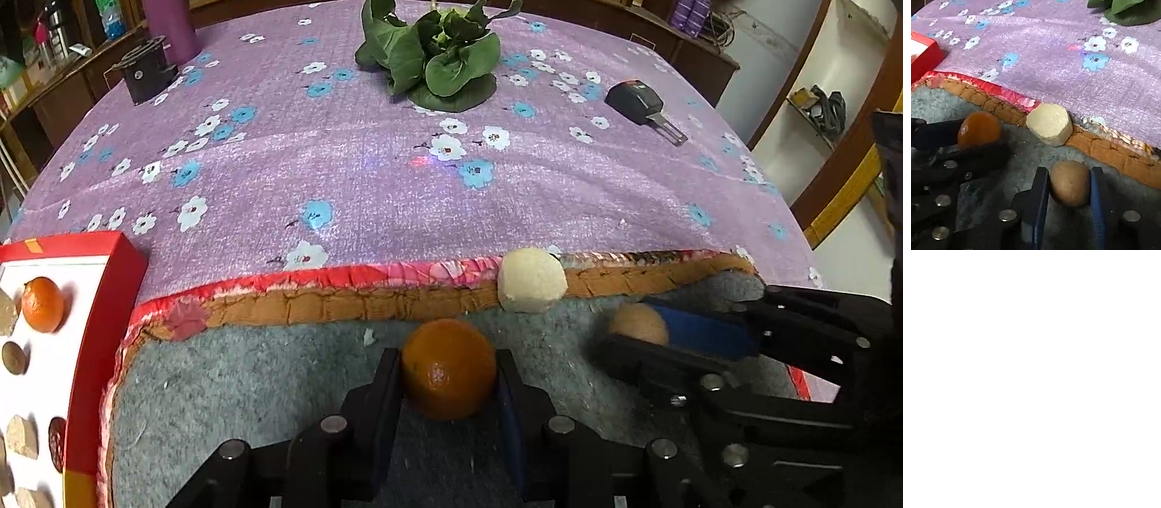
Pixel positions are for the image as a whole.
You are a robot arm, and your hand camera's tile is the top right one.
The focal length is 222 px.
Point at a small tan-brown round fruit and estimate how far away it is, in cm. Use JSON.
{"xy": [1070, 182], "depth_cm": 10.9}
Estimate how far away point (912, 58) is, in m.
0.270
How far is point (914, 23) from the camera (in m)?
0.371
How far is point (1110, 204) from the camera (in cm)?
8.1
